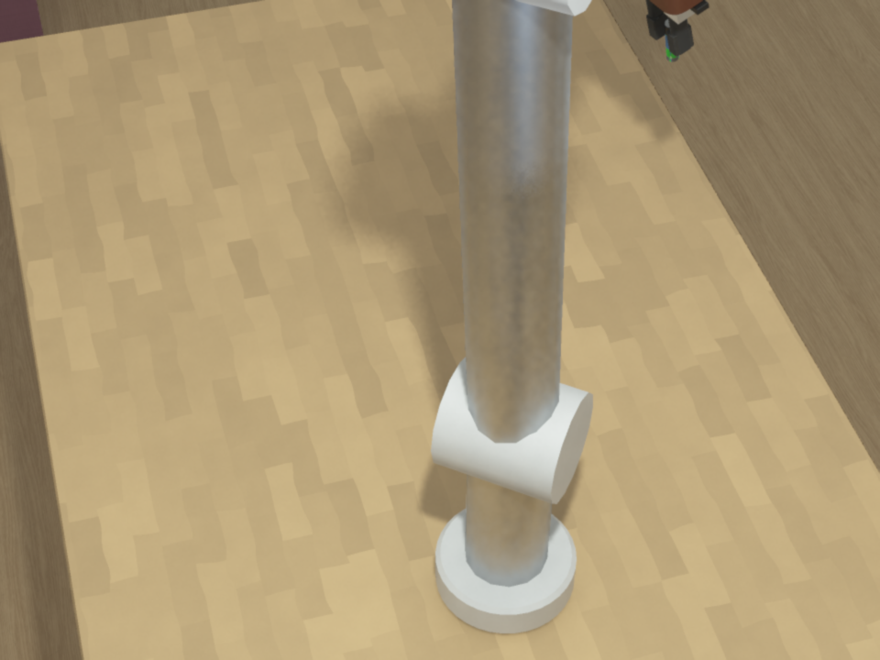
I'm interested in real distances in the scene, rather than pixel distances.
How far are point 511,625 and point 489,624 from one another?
0.02m

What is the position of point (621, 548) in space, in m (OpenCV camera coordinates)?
(0.154, 0.185, 1.415)

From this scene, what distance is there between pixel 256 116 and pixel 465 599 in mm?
677

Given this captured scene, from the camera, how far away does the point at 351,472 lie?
147.0 cm

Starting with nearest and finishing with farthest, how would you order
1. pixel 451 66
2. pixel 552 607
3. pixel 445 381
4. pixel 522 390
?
pixel 522 390, pixel 552 607, pixel 445 381, pixel 451 66

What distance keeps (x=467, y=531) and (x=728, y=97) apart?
1.72 m

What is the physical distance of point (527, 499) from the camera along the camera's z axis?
1.27 metres

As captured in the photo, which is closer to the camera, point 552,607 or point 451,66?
point 552,607

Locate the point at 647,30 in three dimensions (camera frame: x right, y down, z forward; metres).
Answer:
(0.374, -0.539, 3.016)

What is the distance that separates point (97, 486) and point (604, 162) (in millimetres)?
636

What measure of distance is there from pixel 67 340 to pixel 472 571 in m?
0.47

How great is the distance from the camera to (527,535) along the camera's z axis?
1301 mm

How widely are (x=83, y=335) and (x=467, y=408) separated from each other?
1.672ft

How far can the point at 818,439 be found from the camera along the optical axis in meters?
1.50

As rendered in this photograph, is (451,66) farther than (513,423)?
Yes

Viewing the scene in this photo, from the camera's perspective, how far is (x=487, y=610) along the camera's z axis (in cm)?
133.5

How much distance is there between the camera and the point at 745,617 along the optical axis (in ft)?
4.49

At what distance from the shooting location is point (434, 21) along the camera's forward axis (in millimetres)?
1919

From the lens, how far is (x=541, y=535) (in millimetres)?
1316

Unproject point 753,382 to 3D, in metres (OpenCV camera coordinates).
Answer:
(0.288, 0.049, 1.544)

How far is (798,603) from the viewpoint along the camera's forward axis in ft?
4.52

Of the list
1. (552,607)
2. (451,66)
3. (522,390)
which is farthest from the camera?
(451,66)

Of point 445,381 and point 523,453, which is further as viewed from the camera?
point 445,381
